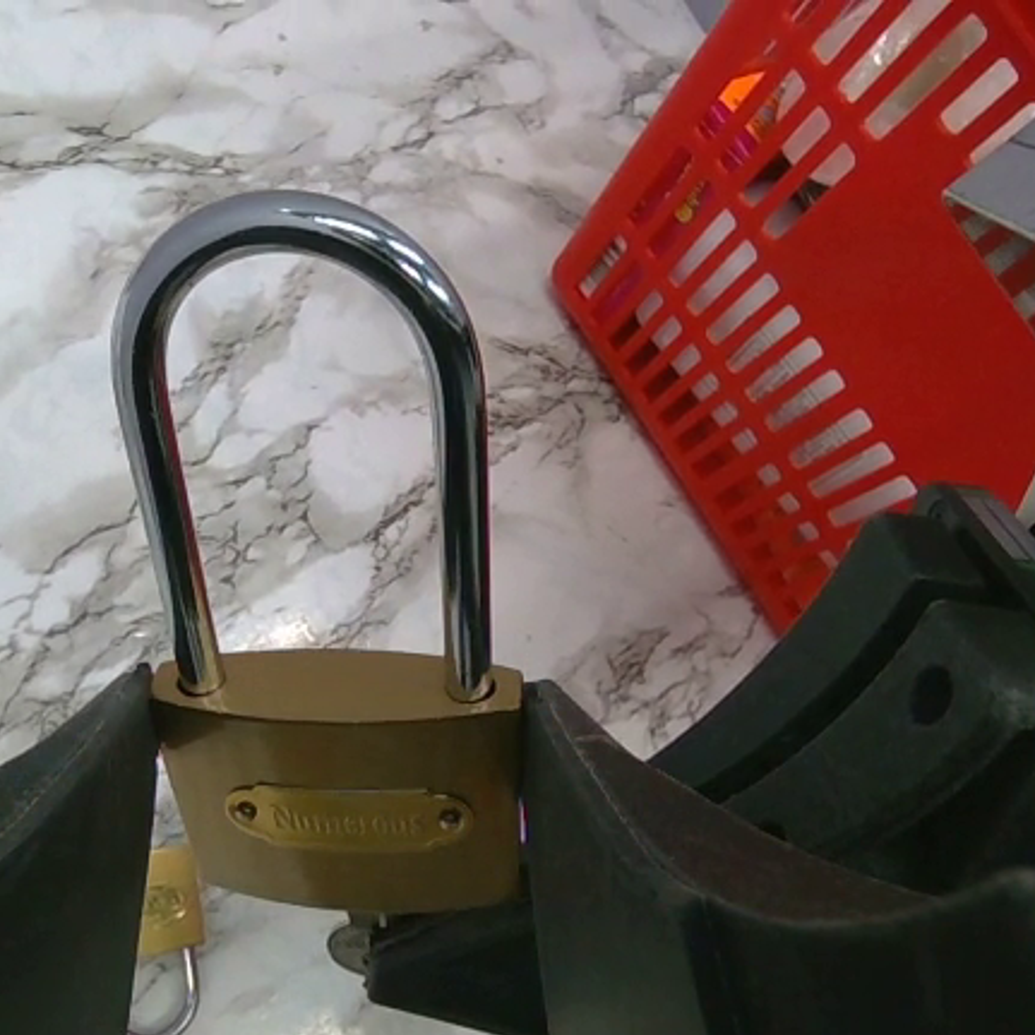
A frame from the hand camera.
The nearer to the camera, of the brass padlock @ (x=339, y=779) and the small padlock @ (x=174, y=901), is the brass padlock.
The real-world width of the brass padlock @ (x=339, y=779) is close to 4.5 cm.
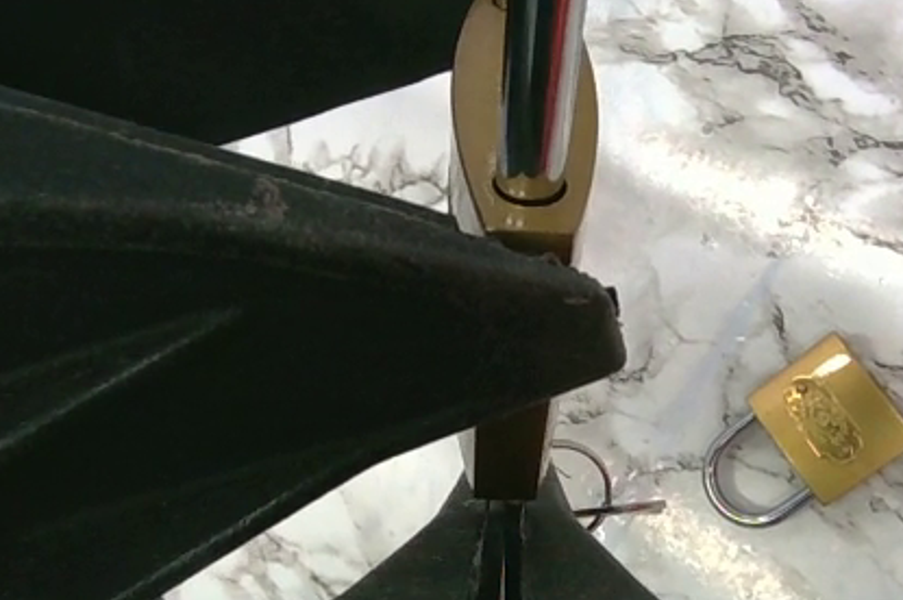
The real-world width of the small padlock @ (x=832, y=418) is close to 3.6 cm.
